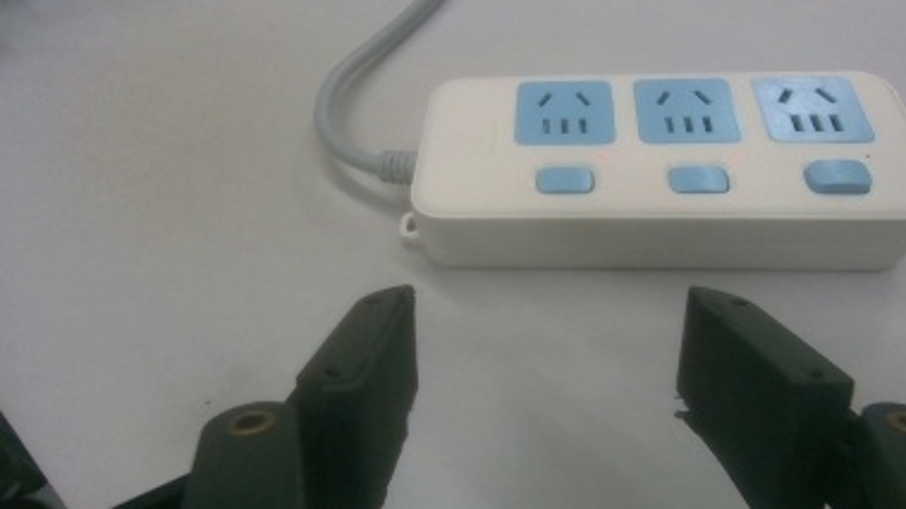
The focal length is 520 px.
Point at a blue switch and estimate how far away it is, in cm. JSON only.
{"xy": [837, 175], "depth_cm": 15.7}
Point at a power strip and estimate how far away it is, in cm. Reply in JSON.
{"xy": [735, 170], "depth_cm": 16.4}
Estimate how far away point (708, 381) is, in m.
0.091
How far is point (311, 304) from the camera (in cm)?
18.4
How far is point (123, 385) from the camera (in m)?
0.172
